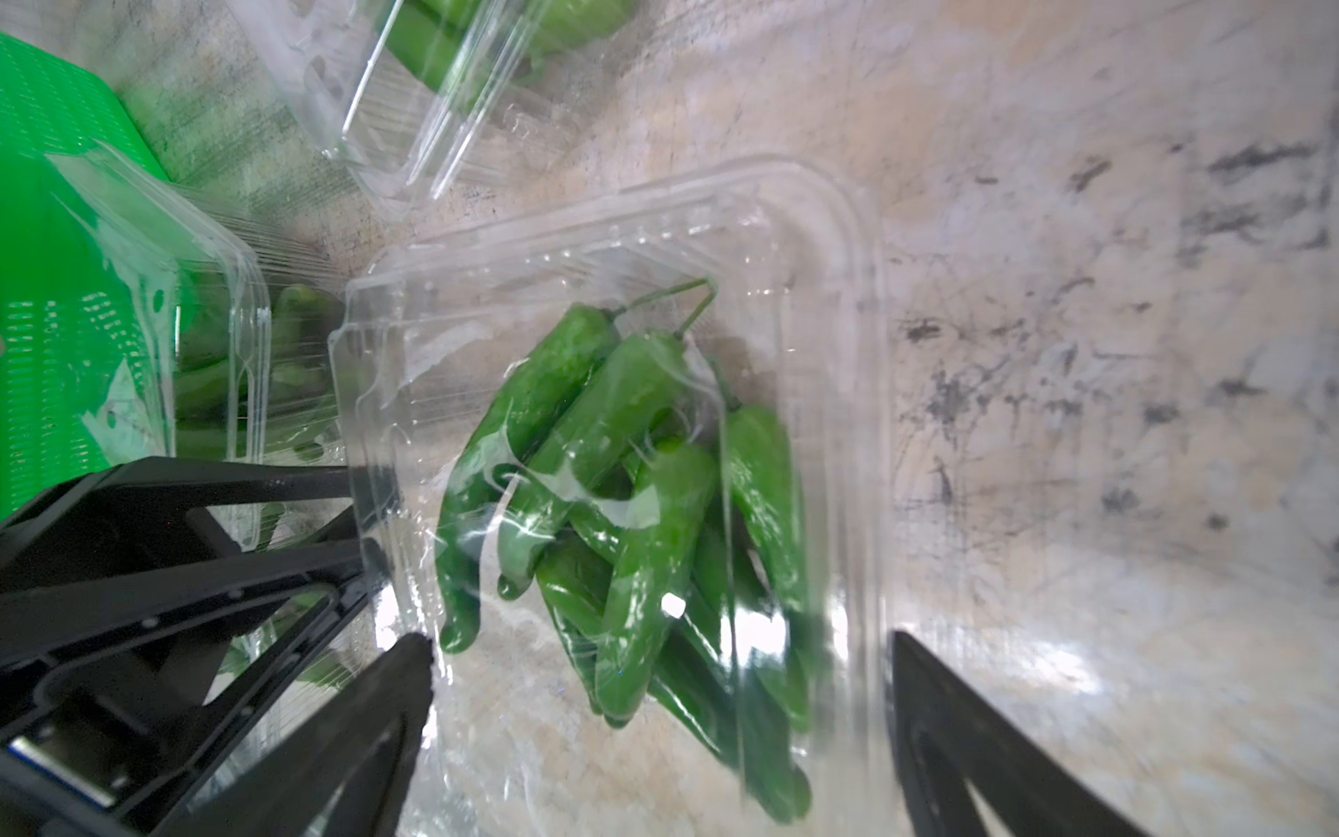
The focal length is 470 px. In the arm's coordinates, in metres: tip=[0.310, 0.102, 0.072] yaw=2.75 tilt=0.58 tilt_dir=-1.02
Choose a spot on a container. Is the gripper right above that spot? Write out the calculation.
Container: pixel (527, 765)
Going straight down, the gripper lands at: (751, 544)
Error right in the image ~ -0.106 m
Error up in the image ~ -0.127 m
Image right, in the arm's axes = (cos(yaw), sin(yaw)) = (cos(2.75), sin(2.75)) = (-0.924, 0.382)
Image up, in the arm's axes = (-sin(yaw), cos(yaw)) = (-0.382, -0.924)
Move = error right * image right + error up * image up = -0.106 * (-0.924, 0.382) + (-0.127) * (-0.382, -0.924) = (0.146, 0.077) m
Target = tip + move = (0.310, 0.102) + (0.146, 0.077) = (0.456, 0.179) m
Length of the move = sqrt(0.146**2 + 0.077**2) = 0.165 m
Lined up (within 0.02 m)? 0.165 >= 0.02, so no
